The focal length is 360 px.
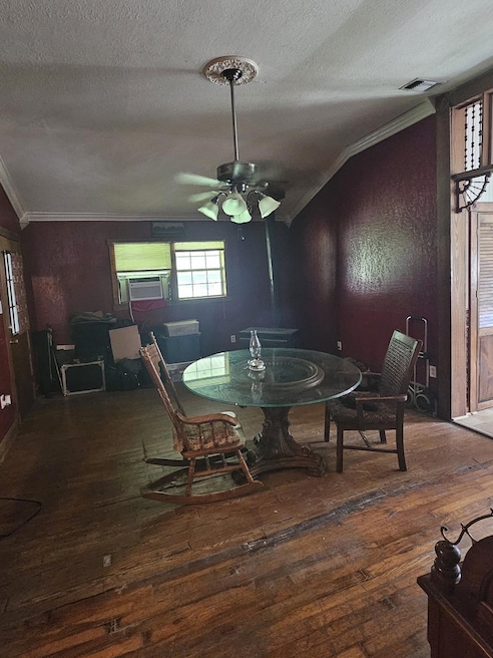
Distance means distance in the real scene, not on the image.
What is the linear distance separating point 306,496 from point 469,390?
2108 mm

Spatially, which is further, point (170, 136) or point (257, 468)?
point (170, 136)

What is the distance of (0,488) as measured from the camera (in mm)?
2620

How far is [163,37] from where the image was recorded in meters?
2.00

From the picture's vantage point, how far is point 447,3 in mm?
1886

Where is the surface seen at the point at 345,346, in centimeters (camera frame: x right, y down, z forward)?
(130, 21, 485)

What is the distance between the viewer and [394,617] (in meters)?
1.63

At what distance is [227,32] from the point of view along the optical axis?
2.00m

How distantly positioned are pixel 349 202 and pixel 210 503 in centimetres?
366

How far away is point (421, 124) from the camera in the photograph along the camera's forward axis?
3.27 m

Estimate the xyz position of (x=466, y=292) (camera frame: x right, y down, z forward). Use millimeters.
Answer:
(2014, -352, 3362)

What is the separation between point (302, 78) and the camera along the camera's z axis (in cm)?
261

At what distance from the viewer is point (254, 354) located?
2.97m

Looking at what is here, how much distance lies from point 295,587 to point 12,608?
4.23 feet

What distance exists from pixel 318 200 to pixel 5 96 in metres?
3.83

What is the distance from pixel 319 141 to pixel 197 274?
9.05 feet

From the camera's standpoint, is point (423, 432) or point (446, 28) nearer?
point (446, 28)

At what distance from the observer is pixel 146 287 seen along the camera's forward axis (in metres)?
5.43

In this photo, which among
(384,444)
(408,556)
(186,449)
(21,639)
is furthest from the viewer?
(384,444)

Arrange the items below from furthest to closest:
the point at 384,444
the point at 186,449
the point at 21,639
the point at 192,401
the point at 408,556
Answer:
the point at 192,401
the point at 384,444
the point at 186,449
the point at 408,556
the point at 21,639

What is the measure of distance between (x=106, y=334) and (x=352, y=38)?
14.0ft

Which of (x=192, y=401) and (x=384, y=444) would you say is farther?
(x=192, y=401)

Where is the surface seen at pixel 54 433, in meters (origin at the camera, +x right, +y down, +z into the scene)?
(-1.88, 1.01, 3.56)
